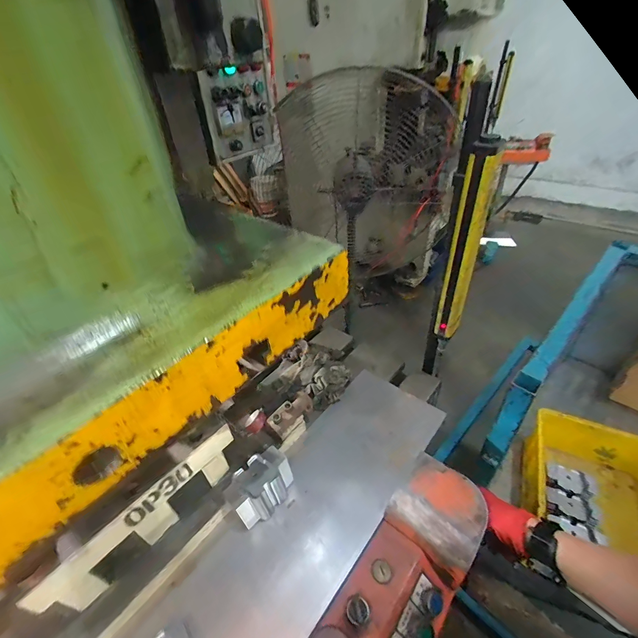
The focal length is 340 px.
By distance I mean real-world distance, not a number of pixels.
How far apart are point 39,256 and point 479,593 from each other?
1.385 m

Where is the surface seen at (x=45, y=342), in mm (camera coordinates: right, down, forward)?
(-204, 18, 251)

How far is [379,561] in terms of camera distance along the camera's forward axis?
492mm

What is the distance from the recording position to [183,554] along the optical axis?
49.6 centimetres

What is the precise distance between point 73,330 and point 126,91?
193 millimetres

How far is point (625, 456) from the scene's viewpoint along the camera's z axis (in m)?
0.774

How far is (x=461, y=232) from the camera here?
53.1cm

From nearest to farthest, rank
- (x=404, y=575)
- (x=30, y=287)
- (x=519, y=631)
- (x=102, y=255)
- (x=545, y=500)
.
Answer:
(x=30, y=287) < (x=102, y=255) < (x=404, y=575) < (x=545, y=500) < (x=519, y=631)

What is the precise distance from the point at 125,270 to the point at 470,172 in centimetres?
44.7

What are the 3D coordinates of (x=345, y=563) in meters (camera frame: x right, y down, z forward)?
(0.038, 0.360, 0.496)

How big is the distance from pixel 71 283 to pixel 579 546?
617 millimetres

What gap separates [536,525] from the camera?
44.7 centimetres

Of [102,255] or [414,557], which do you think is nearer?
[102,255]

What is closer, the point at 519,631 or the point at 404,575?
the point at 404,575

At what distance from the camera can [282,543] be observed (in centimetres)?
51.9

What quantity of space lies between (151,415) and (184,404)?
0.088ft

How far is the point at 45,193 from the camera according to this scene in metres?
0.229

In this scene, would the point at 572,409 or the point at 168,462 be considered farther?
the point at 572,409

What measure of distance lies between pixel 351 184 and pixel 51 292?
1039mm

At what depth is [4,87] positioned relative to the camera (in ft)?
0.652

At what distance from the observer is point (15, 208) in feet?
0.719

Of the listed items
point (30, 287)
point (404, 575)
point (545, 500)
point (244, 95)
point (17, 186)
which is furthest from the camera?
point (244, 95)

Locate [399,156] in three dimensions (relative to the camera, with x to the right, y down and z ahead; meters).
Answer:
(0.484, -0.976, 2.027)
